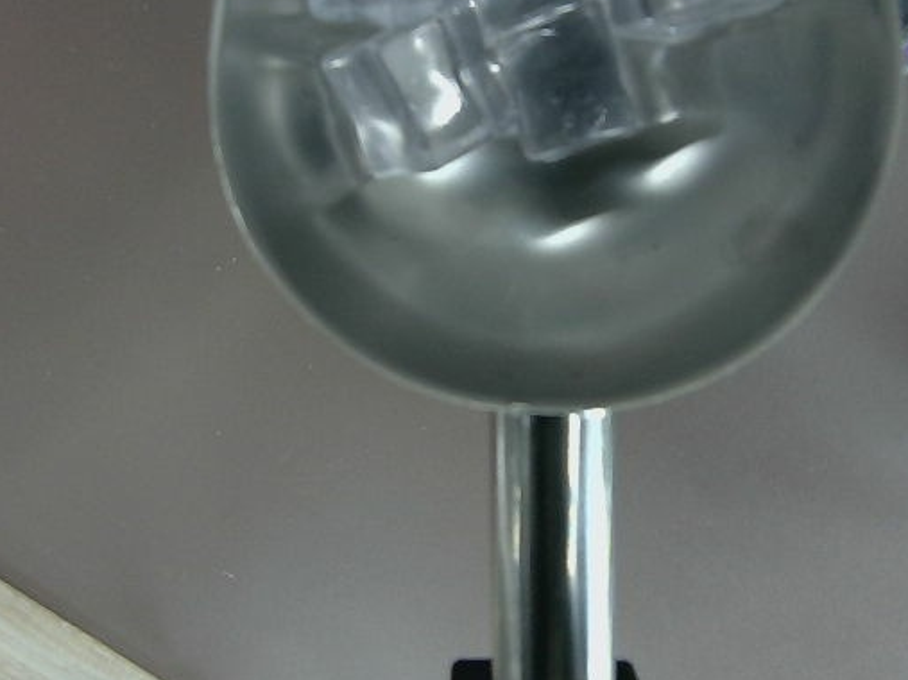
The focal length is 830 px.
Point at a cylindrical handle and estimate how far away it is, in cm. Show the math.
Position in the image: (554, 459)
Opposite edges: (498, 548), (611, 548)
Size in the image = 611 − 498 = 113 px
True size ≈ 1.9 cm
Depth = focal length × true size / size in the image = 830 × 1.9 / 113 = 14.0 cm
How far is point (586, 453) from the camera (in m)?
0.147
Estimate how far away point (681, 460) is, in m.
0.400
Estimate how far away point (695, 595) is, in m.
0.441
